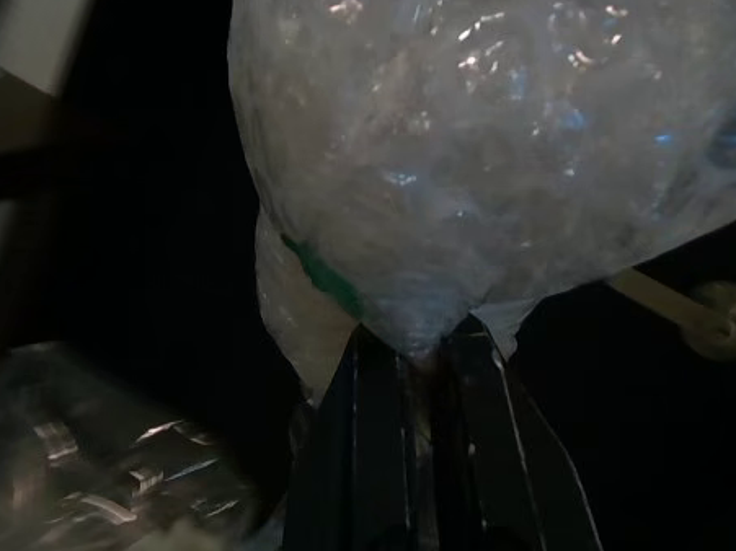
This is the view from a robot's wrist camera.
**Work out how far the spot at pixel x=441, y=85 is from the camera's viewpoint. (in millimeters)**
75 millimeters

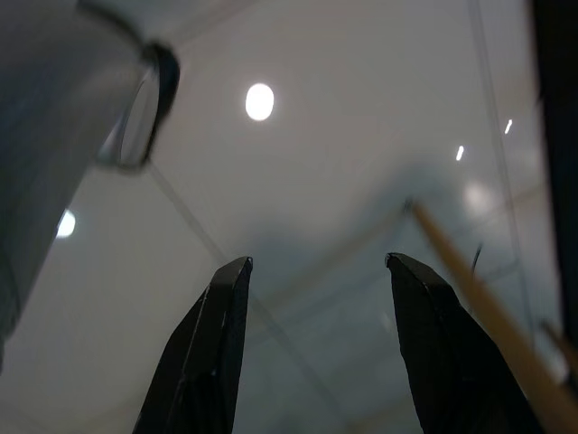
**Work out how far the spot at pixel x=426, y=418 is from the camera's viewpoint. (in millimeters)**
82 millimeters

